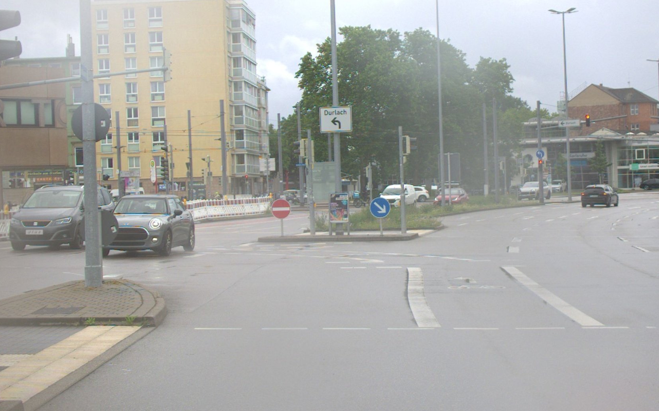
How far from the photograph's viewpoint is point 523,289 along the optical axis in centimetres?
2067

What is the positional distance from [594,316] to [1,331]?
6980 millimetres

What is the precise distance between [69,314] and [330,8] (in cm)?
2581

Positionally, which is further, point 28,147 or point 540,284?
point 28,147

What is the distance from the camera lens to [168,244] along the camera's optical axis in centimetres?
3187

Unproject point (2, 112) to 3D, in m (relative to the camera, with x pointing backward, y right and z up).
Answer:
(-62.59, -15.12, 4.26)

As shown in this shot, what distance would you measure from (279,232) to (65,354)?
27323 mm

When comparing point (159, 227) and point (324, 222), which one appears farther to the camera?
point (324, 222)

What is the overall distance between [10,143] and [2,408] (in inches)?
2197

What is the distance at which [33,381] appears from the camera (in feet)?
35.9

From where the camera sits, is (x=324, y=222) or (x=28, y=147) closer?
(x=324, y=222)

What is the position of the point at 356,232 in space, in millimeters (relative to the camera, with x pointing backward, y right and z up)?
(-39951, 795, -777)

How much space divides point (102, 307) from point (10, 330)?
1.96m

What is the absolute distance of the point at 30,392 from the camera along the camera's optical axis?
10.2m

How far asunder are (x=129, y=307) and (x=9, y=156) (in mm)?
48024

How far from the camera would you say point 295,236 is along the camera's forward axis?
130 feet

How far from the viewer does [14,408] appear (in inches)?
348

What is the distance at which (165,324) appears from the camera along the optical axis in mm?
15052

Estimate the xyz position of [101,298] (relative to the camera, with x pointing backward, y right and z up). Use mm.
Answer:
(-17759, -2983, -1209)

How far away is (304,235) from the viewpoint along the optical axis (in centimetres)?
3954

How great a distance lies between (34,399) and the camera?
32.7 ft

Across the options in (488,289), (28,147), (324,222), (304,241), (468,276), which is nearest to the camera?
(488,289)

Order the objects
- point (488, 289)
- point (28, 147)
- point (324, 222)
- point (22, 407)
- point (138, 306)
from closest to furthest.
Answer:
point (22, 407) < point (138, 306) < point (488, 289) < point (324, 222) < point (28, 147)
